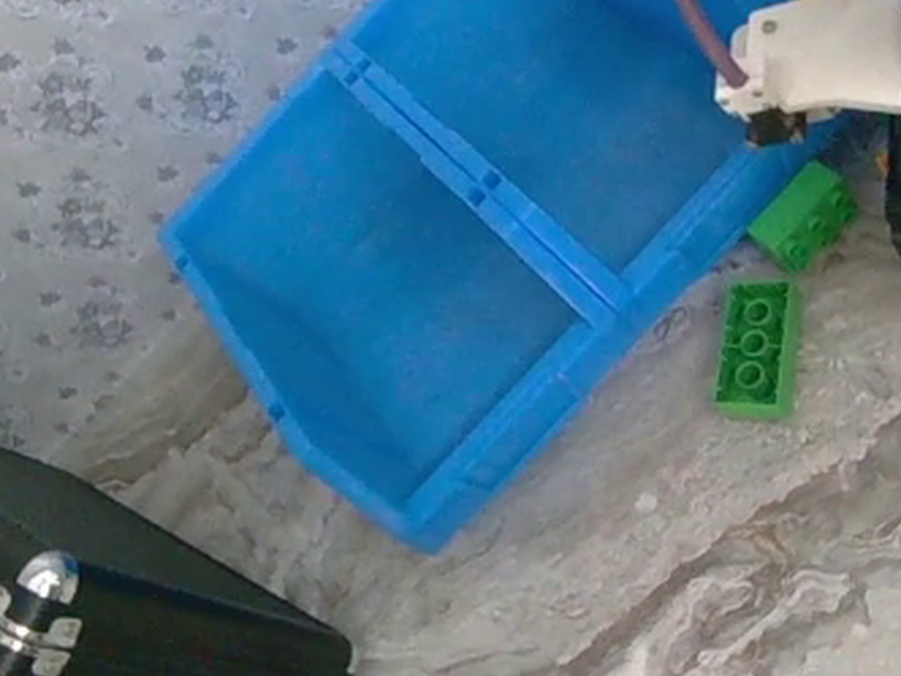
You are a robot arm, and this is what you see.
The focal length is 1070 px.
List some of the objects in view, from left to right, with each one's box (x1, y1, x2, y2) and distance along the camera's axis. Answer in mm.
green toy brick: [716, 282, 801, 421]; 504 mm
green toy brick: [749, 163, 858, 274]; 512 mm

